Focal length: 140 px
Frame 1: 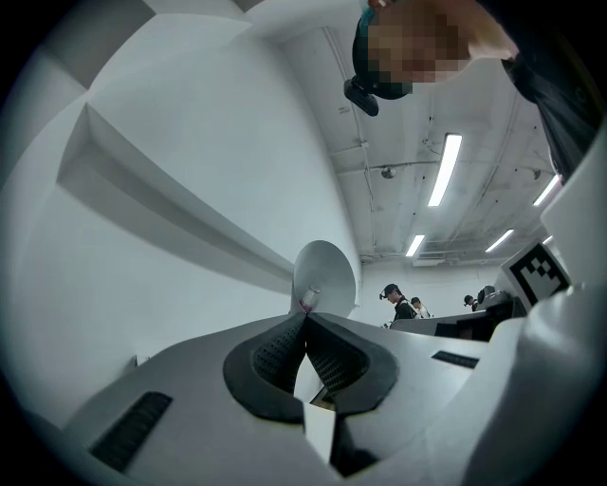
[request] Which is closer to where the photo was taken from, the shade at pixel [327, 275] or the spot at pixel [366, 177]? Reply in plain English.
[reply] Of the shade at pixel [327, 275] and the spot at pixel [366, 177], the camera is closer to the shade at pixel [327, 275].
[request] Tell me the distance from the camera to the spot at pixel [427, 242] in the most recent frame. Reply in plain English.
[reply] The z-distance from the camera to the spot at pixel [427, 242] in the most recent frame is 136.7 inches.
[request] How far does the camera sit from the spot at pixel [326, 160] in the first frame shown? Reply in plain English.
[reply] Along the camera's viewing axis, the spot at pixel [326, 160] in the first frame shown is 61.0 inches out.
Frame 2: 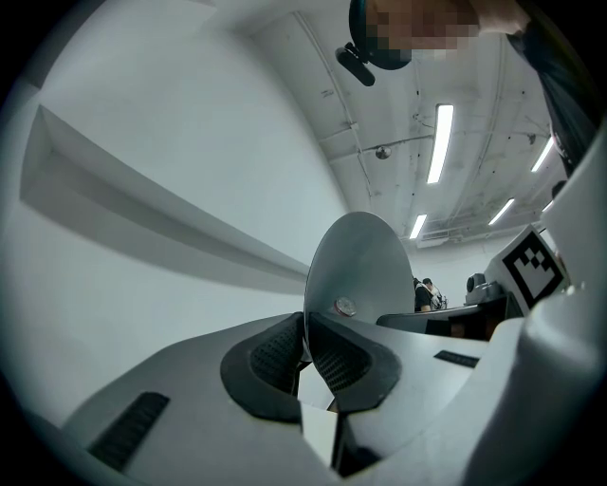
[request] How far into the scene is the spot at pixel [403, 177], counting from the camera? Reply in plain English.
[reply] In this image, the depth of the spot at pixel [403, 177] is roughly 86.8 inches.
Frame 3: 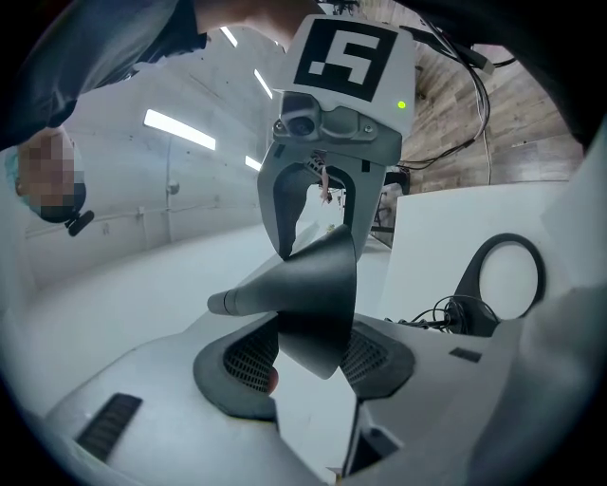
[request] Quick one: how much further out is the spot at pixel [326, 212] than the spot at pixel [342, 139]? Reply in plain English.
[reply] Along the optical axis, the spot at pixel [326, 212] is offset behind the spot at pixel [342, 139] by 173.2 inches.
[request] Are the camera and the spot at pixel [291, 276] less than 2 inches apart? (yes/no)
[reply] no
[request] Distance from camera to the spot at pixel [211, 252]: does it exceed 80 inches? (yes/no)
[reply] no
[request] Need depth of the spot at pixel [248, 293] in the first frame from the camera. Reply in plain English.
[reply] The distance between the lens and the spot at pixel [248, 293] in the first frame is 25.7 inches.
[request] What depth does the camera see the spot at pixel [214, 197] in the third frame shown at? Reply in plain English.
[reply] The camera is separated from the spot at pixel [214, 197] in the third frame shown by 100.1 inches.
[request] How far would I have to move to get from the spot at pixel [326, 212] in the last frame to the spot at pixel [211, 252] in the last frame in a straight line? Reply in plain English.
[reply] Measured point to point, the spot at pixel [326, 212] in the last frame and the spot at pixel [211, 252] in the last frame are 149.7 inches apart.
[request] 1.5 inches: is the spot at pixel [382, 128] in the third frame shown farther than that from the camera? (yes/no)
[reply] yes
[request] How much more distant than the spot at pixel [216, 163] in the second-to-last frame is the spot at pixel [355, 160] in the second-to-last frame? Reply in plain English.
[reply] Depth-wise, the spot at pixel [355, 160] in the second-to-last frame exceeds the spot at pixel [216, 163] in the second-to-last frame by 56.1 inches.
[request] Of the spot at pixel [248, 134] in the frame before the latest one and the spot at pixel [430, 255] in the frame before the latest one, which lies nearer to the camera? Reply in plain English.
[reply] Comparing how far the spot at pixel [248, 134] in the frame before the latest one and the spot at pixel [430, 255] in the frame before the latest one are from the camera, the nearer is the spot at pixel [248, 134] in the frame before the latest one.
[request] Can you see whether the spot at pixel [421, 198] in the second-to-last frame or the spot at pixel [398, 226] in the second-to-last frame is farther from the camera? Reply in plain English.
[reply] In terms of distance to the camera, between the spot at pixel [421, 198] in the second-to-last frame and the spot at pixel [398, 226] in the second-to-last frame the larger belongs to the spot at pixel [398, 226] in the second-to-last frame.
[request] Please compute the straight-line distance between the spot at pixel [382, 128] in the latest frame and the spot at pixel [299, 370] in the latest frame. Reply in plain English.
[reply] distance from the spot at pixel [382, 128] in the latest frame to the spot at pixel [299, 370] in the latest frame is roughly 24.5 inches
